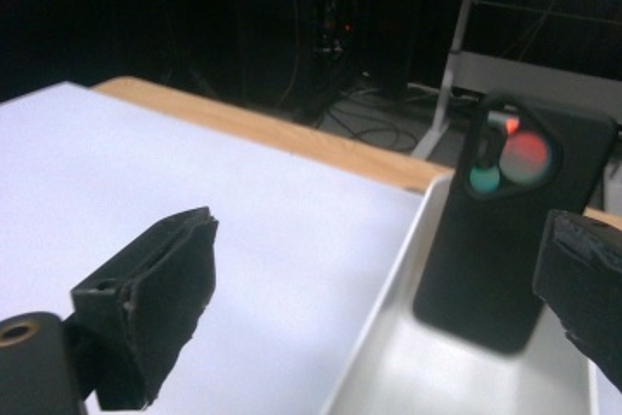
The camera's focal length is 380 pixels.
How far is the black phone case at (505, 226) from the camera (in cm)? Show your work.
Actual span ≈ 16.0 cm
Edge pixels: (464, 338), (552, 104)
Span in pixels = √((552 - 464)² + (338 - 104)²) = 250 px
Depth = focal length × actual span / span in pixels = 380 × 16.0 / 250 = 24.3 cm
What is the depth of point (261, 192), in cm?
38.6
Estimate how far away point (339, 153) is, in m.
0.489
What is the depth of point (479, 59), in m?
1.492
